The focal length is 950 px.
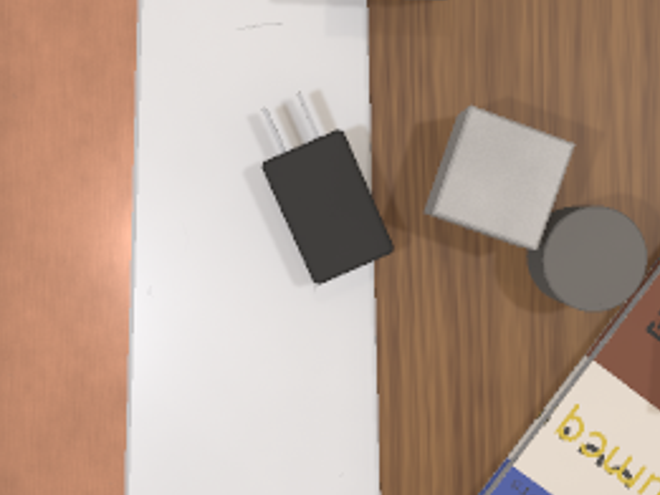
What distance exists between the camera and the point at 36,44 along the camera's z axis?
1.17 meters

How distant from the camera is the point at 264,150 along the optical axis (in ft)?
1.12

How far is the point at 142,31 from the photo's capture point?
1.119 ft

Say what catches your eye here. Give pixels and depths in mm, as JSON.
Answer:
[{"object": "cylinder", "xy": [590, 258], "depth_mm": 310}, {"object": "plug", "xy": [327, 203], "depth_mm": 323}, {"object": "block", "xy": [499, 178], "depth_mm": 302}]

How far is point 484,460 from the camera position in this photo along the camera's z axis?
0.34m
